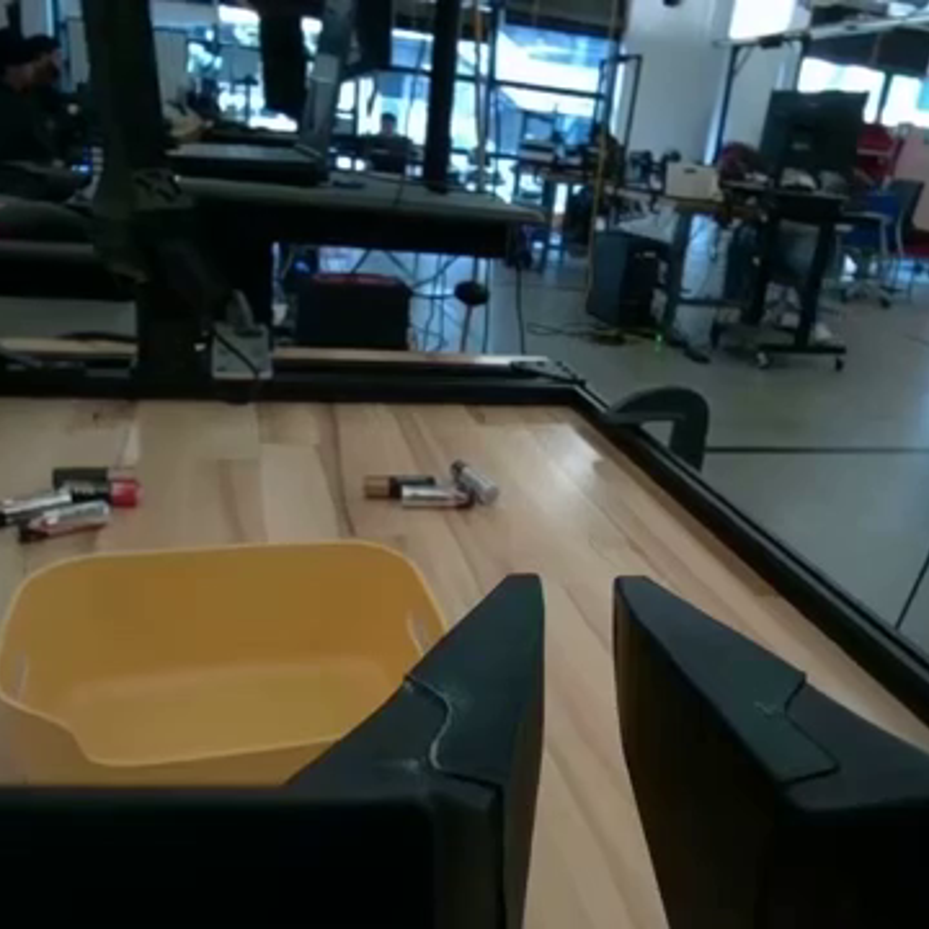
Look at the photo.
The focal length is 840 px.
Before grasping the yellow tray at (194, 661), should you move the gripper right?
nope

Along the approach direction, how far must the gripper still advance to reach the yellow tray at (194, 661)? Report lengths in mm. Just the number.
220

